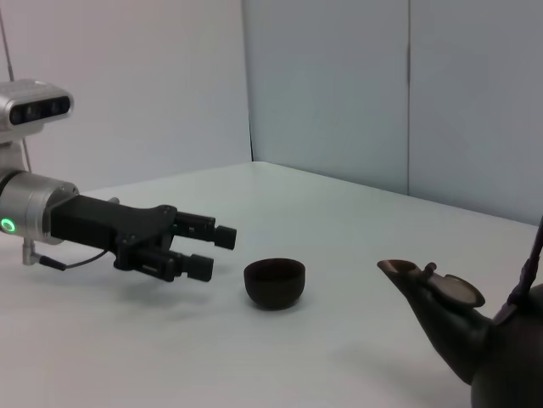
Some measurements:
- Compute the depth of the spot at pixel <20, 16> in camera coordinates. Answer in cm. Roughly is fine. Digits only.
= 72
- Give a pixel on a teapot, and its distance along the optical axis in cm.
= <484, 341>, 24 cm
